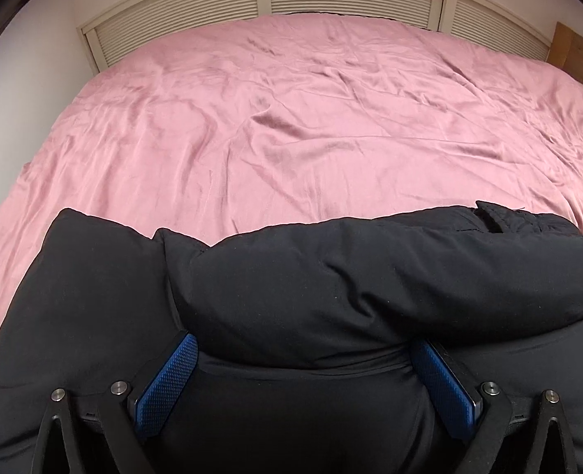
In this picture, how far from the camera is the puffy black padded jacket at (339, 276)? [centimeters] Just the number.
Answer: 10
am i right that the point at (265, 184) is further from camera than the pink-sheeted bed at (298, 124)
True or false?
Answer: false
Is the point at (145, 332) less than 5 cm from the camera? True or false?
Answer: false
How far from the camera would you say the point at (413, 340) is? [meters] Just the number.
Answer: 0.10
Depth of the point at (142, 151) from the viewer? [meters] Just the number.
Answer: 0.21
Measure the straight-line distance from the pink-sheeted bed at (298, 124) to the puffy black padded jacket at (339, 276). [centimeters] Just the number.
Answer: 17
